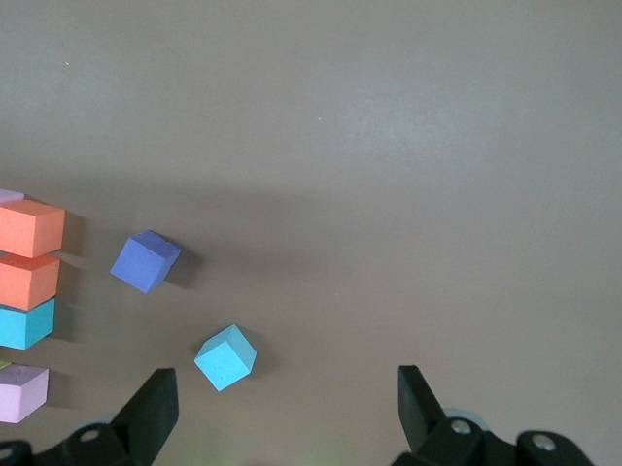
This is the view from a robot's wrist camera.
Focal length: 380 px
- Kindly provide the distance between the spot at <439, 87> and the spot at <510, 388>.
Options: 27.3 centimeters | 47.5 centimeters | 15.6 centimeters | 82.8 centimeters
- 47.5 centimeters
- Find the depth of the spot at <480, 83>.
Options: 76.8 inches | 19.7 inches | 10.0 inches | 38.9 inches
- 19.7 inches
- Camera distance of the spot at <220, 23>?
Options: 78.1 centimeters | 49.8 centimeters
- 49.8 centimeters
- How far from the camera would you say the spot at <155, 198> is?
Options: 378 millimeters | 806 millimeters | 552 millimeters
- 552 millimeters
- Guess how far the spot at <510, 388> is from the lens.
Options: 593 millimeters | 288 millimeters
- 593 millimeters
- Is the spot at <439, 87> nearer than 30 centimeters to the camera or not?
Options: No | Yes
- No
